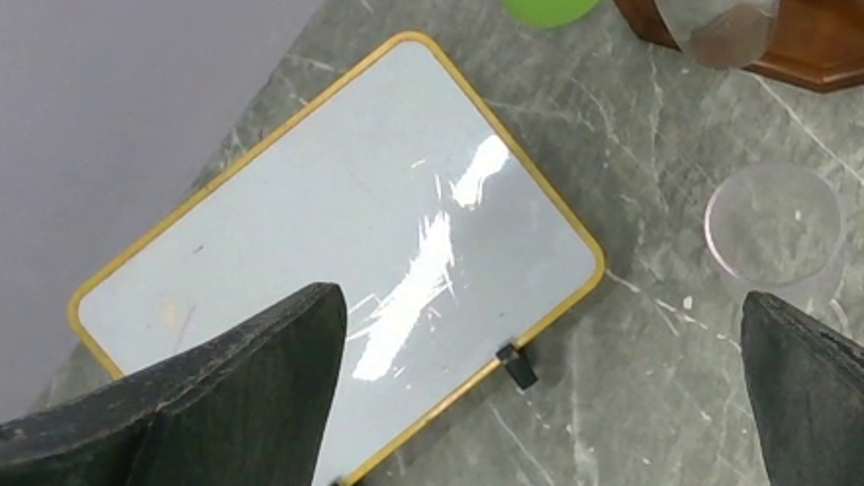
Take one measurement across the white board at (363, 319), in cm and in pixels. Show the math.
True size ≈ 20.7 cm
Endpoints: (237, 164), (437, 410)
Apparent size = √((437 - 237)² + (410 - 164)²) = 317 px
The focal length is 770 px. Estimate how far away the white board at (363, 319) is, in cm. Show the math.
Depth = focal length · true size / apparent size = 770 · 20.7 / 317 = 50.3 cm
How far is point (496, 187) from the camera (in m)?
0.507
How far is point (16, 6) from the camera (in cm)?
52.2
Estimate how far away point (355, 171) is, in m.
0.501
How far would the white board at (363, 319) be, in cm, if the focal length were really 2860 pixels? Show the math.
Depth = focal length · true size / apparent size = 2860 · 20.7 / 317 = 186.8 cm
